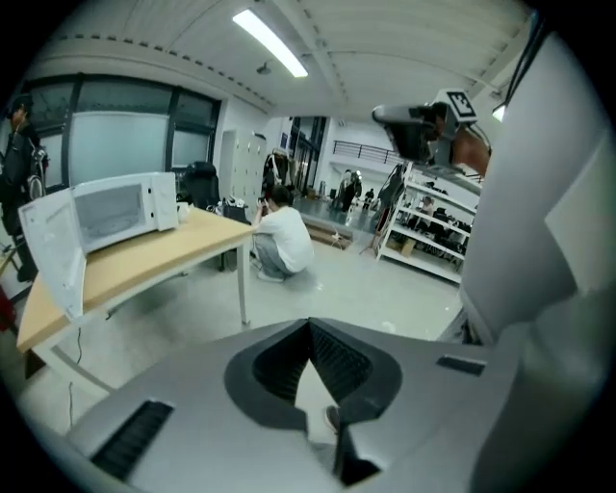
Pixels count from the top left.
Which has the lower depth value, point x=293, y=243 or point x=437, y=264?
=> point x=293, y=243
So how far away from us is point x=242, y=194 in this picture?
=> 9.3 ft
What's the difference between how far point x=437, y=242 is and how far point x=333, y=298 is from the camera?
=> 2.2 ft
